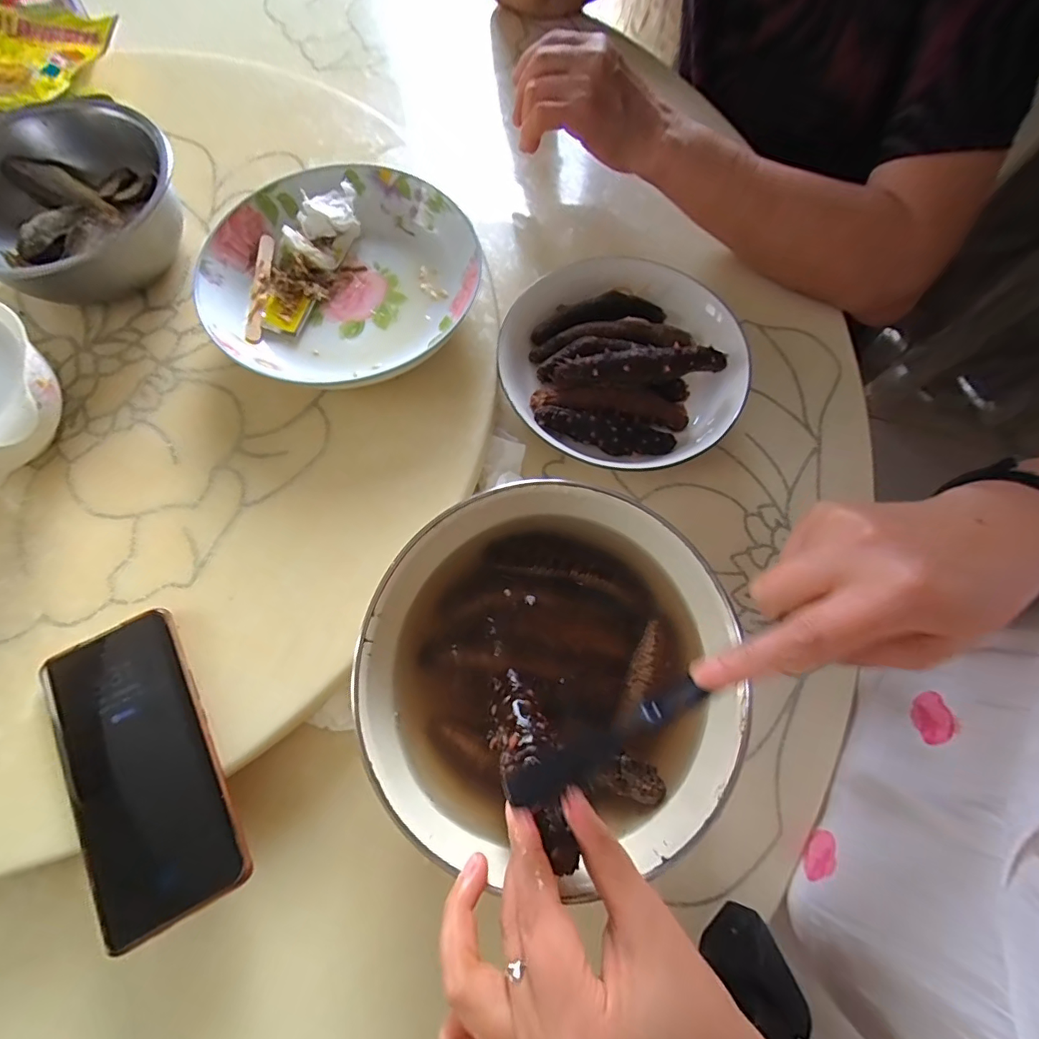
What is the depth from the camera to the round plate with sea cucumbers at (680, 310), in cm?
38.3
